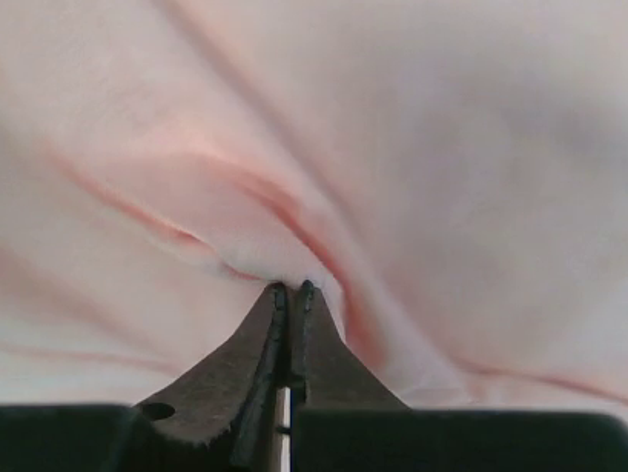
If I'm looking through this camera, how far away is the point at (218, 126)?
Looks like 16.0 centimeters.

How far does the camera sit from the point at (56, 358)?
Around 18.5 centimeters.

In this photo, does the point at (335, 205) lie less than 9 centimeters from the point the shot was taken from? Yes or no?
No

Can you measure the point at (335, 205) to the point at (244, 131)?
3.3 centimeters or so.

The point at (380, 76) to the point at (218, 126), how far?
4.5 centimeters

